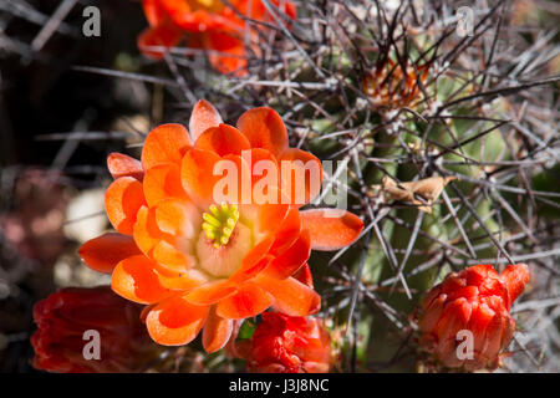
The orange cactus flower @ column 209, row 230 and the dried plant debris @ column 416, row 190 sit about 4.5 cm from each other.
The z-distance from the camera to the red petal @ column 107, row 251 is 19.2 cm.
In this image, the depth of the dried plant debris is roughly 20.4 cm.
